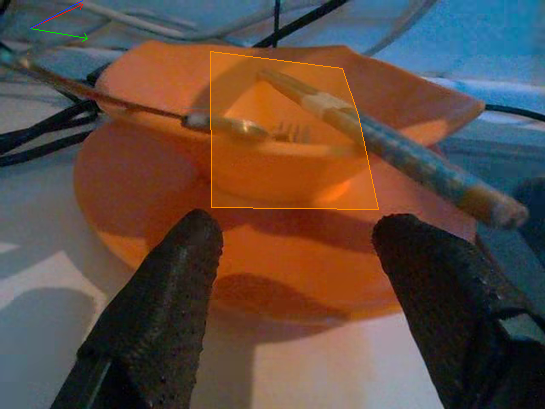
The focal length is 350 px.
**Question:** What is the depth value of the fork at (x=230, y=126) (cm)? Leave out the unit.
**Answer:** 9.8

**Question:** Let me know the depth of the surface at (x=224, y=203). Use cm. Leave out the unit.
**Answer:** 17.0

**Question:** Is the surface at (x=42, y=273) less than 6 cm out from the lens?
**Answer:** no

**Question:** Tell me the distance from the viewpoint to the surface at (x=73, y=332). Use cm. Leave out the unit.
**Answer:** 11.6

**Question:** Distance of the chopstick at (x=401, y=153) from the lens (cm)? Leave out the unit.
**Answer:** 9.0

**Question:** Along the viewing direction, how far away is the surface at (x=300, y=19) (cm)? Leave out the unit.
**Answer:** 26.0

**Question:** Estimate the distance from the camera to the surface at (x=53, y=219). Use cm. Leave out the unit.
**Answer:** 16.0

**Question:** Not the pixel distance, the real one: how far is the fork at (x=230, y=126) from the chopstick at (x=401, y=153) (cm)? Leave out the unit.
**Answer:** 4.8

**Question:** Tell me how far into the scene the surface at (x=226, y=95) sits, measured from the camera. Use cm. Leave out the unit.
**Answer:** 21.4

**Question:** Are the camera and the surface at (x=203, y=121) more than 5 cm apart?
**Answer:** yes

